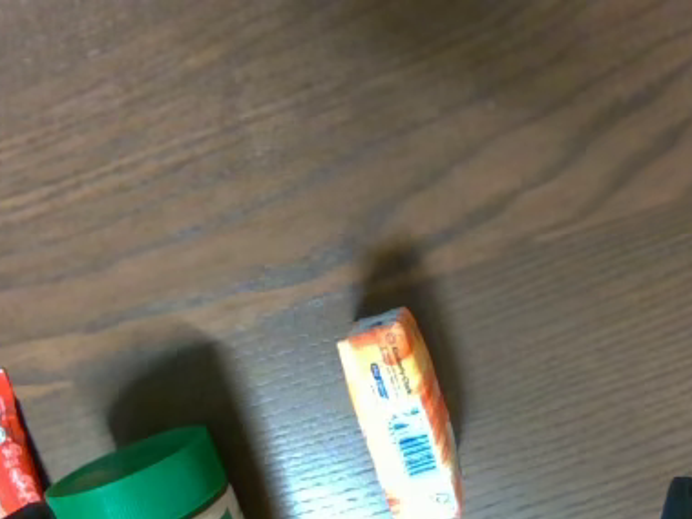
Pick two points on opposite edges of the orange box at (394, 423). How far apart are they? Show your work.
Real size: about 3.1 cm
Edge pixels: (364, 434), (444, 407)
Size in the image = sqrt((444 - 364)^2 + (434 - 407)^2) = 84 px
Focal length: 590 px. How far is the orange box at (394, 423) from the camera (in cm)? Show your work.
Depth = focal length * real size / size in the image = 590 * 3.1 / 84 = 21.8 cm
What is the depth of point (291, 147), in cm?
25.0
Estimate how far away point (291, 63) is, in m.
0.25
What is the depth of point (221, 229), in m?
0.26
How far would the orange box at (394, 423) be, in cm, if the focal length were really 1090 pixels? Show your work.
Depth = focal length * real size / size in the image = 1090 * 3.1 / 84 = 40.2 cm
